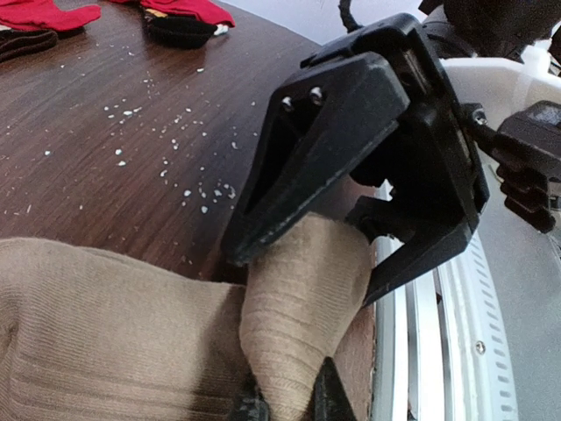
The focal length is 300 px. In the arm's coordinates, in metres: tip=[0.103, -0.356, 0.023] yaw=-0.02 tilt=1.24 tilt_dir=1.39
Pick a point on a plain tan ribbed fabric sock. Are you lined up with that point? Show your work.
Plain tan ribbed fabric sock: pixel (110, 337)
Going straight down, the gripper lands at: (291, 369)
Offset right in the image ~ -0.062 m
Offset up in the image ~ 0.000 m
Image right, in the arm's axes = (cos(yaw), sin(yaw)) = (cos(-0.02), sin(-0.02)) = (1.000, -0.020)
Image up, in the arm's axes = (-sin(yaw), cos(yaw)) = (0.020, 1.000)
Move = offset right * image right + offset up * image up = -0.062 * (1.000, -0.020) + 0.000 * (0.020, 1.000) = (-0.062, 0.001) m
New position = tip + move = (0.103, -0.356) + (-0.062, 0.001) = (0.041, -0.355) m
Length of the move = sqrt((-0.062)**2 + 0.001**2) = 0.062 m
Lined up (within 0.02 m)? 0.062 >= 0.02, so no
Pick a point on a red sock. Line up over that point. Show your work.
Red sock: pixel (205, 10)
Going straight down, the gripper lands at: (291, 369)
Offset right in the image ~ -0.129 m
Offset up in the image ~ 0.370 m
Image right, in the arm's axes = (cos(yaw), sin(yaw)) = (cos(-0.02), sin(-0.02)) = (1.000, -0.020)
Image up, in the arm's axes = (-sin(yaw), cos(yaw)) = (0.020, 1.000)
Move = offset right * image right + offset up * image up = -0.129 * (1.000, -0.020) + 0.370 * (0.020, 1.000) = (-0.122, 0.373) m
New position = tip + move = (0.103, -0.356) + (-0.122, 0.373) = (-0.019, 0.017) m
Length of the move = sqrt((-0.122)**2 + 0.373**2) = 0.392 m
Lined up before moving (within 0.02 m)? 0.392 >= 0.02, so no
